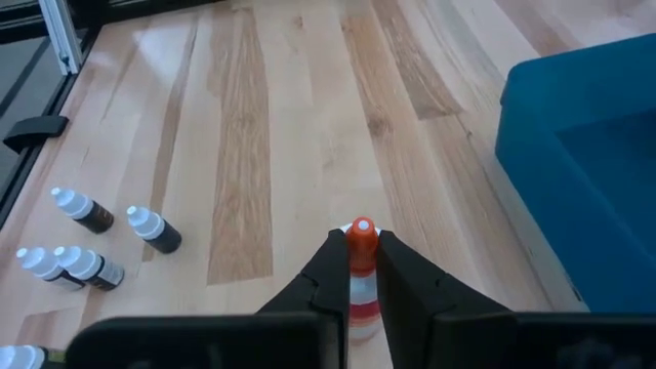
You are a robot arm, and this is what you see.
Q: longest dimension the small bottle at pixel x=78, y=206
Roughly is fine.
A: about 5 cm
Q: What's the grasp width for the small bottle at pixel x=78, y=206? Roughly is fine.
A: about 2 cm
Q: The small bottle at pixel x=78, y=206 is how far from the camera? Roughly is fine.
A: about 24 cm
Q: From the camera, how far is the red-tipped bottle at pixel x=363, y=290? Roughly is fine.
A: about 12 cm
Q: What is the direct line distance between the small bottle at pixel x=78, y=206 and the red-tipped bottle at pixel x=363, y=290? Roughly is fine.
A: about 23 cm
